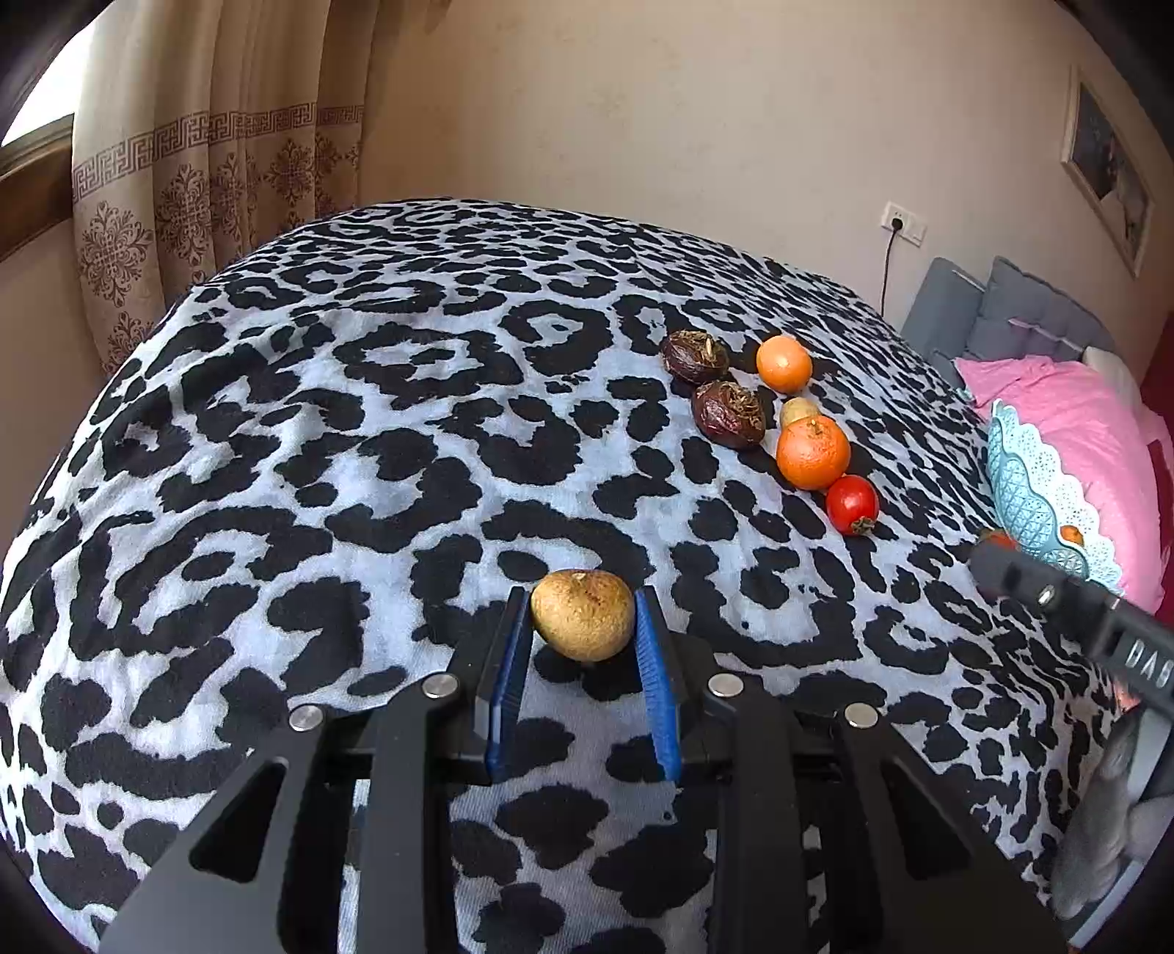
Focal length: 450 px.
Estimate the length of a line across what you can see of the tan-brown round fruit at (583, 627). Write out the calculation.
Actual size ≈ 2.5 cm
Edges: (583, 570), (583, 664)
Size in pixels = 664 − 570 = 94 px
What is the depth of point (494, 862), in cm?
8.3
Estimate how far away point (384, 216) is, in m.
0.374
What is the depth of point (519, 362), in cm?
23.5
